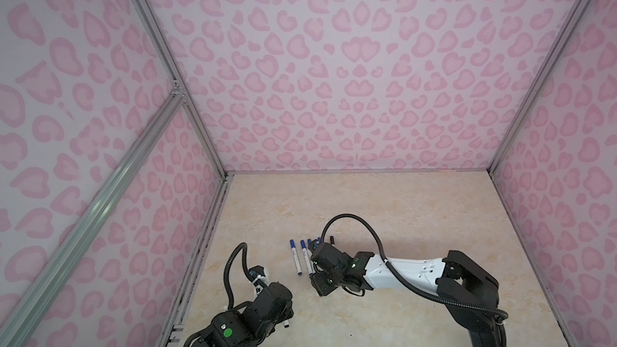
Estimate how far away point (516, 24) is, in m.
0.833
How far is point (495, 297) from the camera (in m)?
0.514
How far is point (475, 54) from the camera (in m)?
0.894
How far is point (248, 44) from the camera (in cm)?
87.2
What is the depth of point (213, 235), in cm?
104.7
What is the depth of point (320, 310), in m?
0.862
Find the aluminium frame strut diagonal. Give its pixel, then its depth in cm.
(177, 98), 90.1 cm
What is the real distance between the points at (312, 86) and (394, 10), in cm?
34.0
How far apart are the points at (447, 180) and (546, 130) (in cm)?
38.2
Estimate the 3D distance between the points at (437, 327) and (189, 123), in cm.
107.7
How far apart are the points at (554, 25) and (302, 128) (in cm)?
86.2
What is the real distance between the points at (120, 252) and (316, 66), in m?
0.772
